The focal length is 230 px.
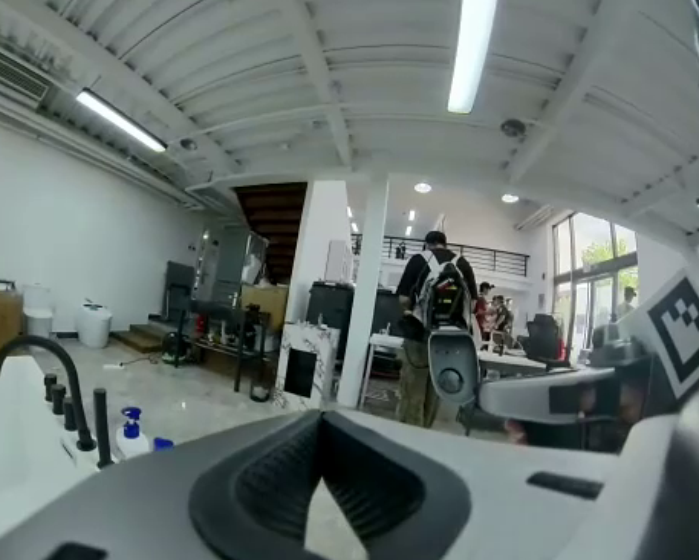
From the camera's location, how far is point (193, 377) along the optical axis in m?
2.06

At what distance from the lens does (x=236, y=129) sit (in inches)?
90.01

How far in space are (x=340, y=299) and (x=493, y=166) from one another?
8.033 feet

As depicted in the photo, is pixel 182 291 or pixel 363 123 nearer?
pixel 363 123

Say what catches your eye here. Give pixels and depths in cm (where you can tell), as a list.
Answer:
- blue-capped bottle (129, 433): 25.0 cm
- backpack (435, 296)
- faucet (74, 384)

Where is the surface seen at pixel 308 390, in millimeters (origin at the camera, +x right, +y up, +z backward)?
(-361, -1003, -1914)

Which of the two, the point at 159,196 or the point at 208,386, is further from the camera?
the point at 159,196

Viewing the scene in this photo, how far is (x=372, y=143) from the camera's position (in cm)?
249.8

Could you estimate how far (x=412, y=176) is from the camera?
2.63m

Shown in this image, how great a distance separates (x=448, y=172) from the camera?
2.52m

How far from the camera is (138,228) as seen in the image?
2.79m

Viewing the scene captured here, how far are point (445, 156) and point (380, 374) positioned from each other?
2.64 m

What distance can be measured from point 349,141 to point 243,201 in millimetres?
2143

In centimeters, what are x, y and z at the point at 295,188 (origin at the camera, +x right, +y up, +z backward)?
(-78.8, 139.9, -335.9)

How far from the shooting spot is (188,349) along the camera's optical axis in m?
2.49

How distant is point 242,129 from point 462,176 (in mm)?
2587

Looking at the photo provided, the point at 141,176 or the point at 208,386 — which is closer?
the point at 208,386

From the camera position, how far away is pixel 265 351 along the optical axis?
2.68 metres
